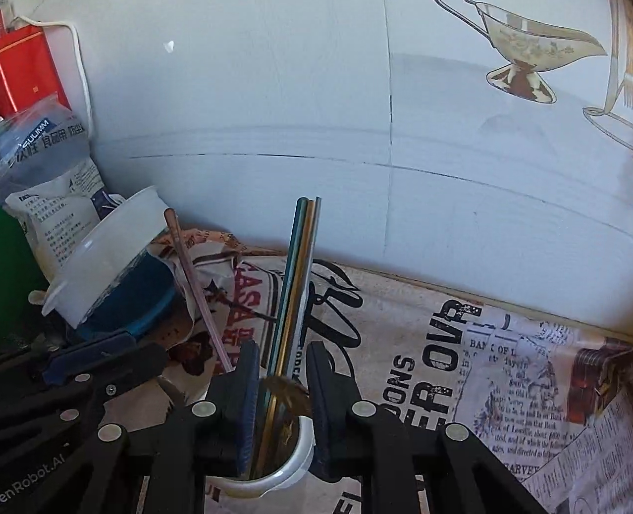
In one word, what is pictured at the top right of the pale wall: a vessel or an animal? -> Vessel
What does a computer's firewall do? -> Filters network traffic
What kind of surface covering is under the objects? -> The surface is covered with a sheet printed to look like newspaper.
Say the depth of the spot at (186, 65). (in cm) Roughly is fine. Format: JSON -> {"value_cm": 23}
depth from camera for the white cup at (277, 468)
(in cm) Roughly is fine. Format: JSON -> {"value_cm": 16}
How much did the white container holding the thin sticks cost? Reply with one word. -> Unknown
